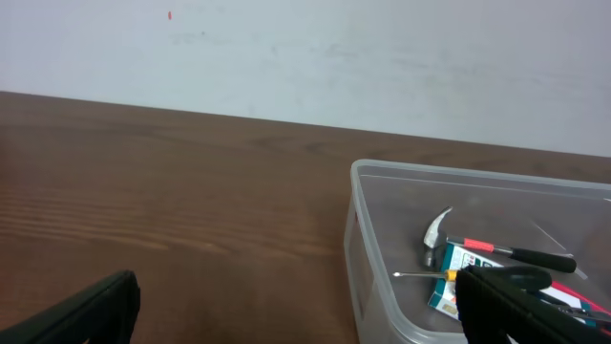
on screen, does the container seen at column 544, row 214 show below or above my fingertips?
above
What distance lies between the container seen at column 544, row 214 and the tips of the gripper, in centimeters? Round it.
39
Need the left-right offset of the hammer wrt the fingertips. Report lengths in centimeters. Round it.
right: 27
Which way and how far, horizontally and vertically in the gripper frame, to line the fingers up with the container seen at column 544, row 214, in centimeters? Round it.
right: 28, down: 13
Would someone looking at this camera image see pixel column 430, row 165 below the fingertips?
no
